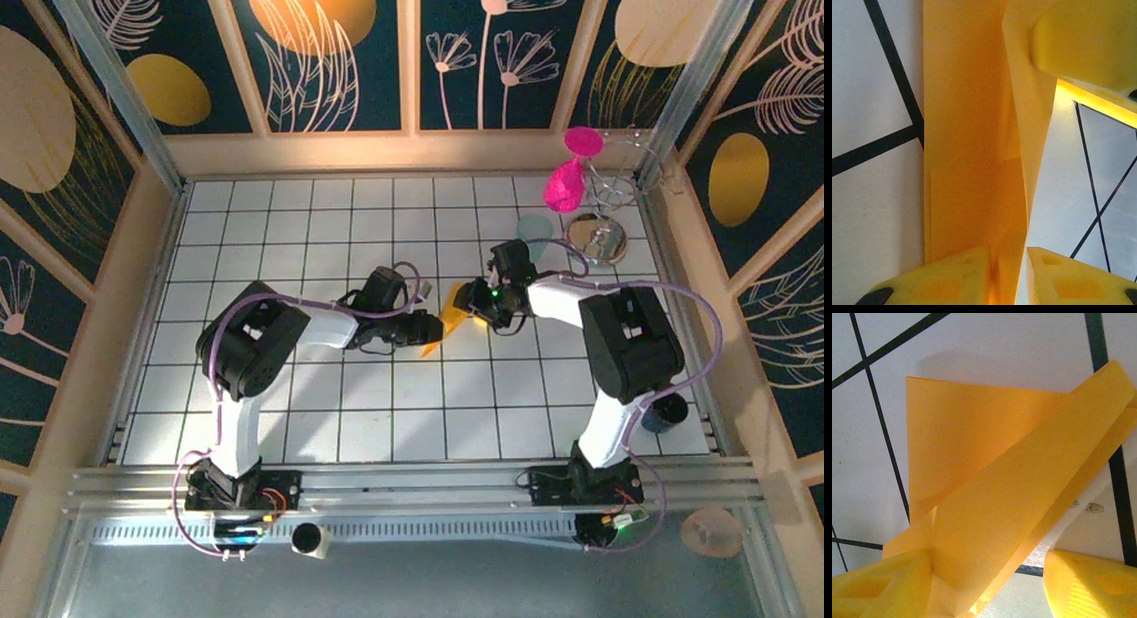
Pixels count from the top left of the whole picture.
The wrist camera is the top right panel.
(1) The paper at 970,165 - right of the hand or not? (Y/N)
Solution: N.
